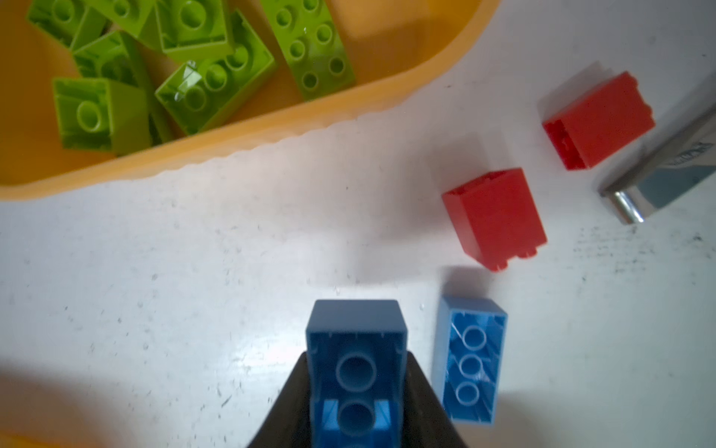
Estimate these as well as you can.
Which one is deeper in the image, the point at (213, 203) or the point at (369, 360)? Use a full sentence.
Comparing the point at (369, 360) with the point at (213, 203), the object at greater depth is the point at (213, 203).
What's nearer the camera in this picture, the point at (358, 207) or the point at (109, 423)? Use a full sentence.
From the camera's viewpoint, the closer of the point at (358, 207) and the point at (109, 423) is the point at (358, 207).
Along the viewing direction, how far away is the point at (375, 250) in mm? A rough figure will do. Use a full sentence.
The point at (375, 250) lies at roughly 161 mm from the camera.
I'd like the distance from the camera to the point at (209, 354). In mm, please. A rough figure will do. Use a full sentence.
The photo places the point at (209, 354) at a depth of 175 mm.
Depth of the point at (361, 188) from the viewer in mm? A rough figure will do. Use a full sentence.
Relative to the camera, the point at (361, 188) sits at a depth of 157 mm.
